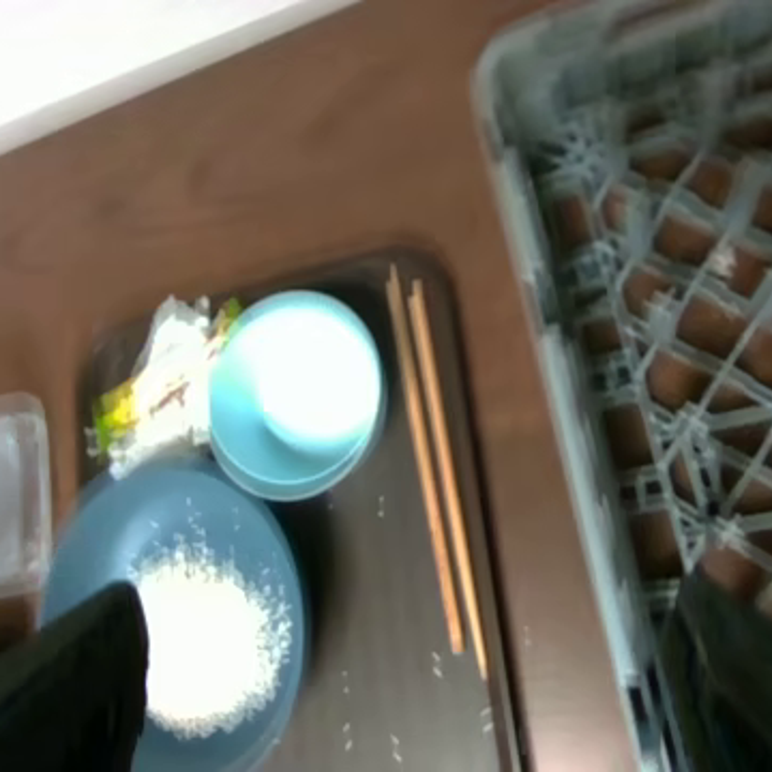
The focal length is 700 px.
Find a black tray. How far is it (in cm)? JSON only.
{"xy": [389, 717], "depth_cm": 42.4}
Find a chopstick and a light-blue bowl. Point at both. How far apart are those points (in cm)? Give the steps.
Chopstick: at (393, 281), depth ≈ 46.8 cm
Light-blue bowl: at (279, 470), depth ≈ 44.4 cm
Difference in the image plane ≈ 14.3 cm
Depth difference = 46.8 - 44.4 = 2.4 cm
Total distance = √(difference in the image plane² + depth difference²) = √(14.3² + 2.4²) = 14.5 cm
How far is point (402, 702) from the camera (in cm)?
42.3
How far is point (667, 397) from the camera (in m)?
0.390
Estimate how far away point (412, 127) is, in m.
0.490
